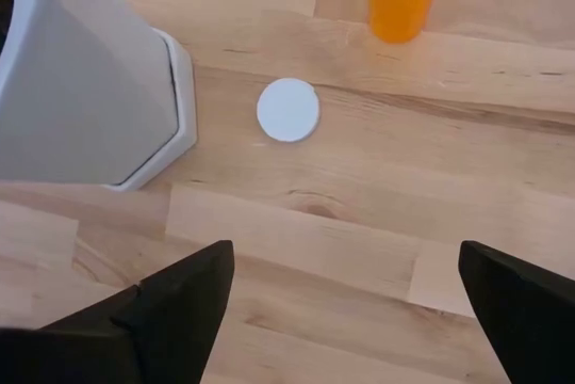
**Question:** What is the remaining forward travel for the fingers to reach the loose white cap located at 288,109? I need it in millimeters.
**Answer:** I'd say 158 mm.

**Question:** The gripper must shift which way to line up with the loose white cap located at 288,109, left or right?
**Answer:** It's left for the loose white cap located at 288,109.

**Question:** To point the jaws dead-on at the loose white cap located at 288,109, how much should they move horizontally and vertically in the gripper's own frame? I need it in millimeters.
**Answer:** To center the loose white cap located at 288,109 on the tool axis, the gripper moves 33 mm to the left and 25 mm up.

